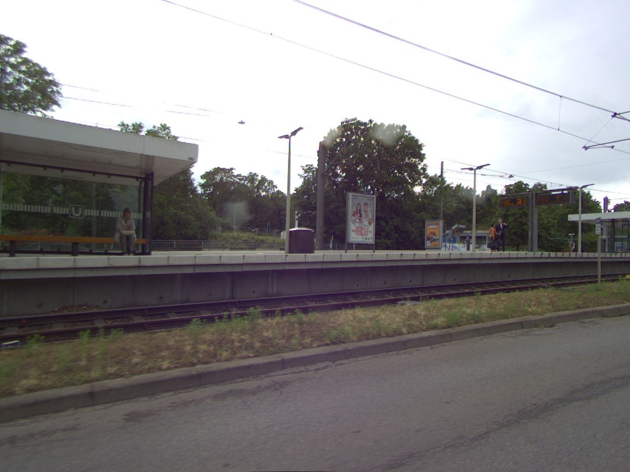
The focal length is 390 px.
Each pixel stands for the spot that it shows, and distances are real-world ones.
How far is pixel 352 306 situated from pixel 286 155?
762 cm

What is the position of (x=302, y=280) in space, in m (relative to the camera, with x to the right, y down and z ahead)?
(-0.38, 1.23, 11.21)

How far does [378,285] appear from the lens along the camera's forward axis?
1278cm

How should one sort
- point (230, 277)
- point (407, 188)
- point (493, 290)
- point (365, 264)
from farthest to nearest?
point (407, 188) > point (365, 264) > point (493, 290) > point (230, 277)

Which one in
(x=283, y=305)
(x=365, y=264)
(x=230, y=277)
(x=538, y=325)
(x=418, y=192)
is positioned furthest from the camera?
(x=418, y=192)

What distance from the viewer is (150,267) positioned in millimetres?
8249

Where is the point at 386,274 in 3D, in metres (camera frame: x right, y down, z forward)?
(2.39, 1.25, 13.10)

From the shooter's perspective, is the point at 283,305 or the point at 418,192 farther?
the point at 418,192

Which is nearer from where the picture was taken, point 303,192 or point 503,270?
point 503,270

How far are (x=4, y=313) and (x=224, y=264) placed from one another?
14.5ft

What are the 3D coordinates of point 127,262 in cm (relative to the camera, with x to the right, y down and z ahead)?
(-393, 54, 792)

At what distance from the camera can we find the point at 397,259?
12548 mm

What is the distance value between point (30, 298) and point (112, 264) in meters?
1.69

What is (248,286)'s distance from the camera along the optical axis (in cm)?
1017

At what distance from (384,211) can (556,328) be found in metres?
35.4

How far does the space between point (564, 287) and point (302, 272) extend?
7690mm

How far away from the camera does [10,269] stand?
22.4ft

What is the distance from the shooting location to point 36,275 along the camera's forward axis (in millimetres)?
7058

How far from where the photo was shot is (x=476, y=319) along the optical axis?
7.05 metres

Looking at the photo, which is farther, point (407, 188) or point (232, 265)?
point (407, 188)

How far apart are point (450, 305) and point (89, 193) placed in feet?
152

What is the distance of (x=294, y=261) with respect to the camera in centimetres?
1032

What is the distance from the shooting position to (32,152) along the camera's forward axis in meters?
8.75
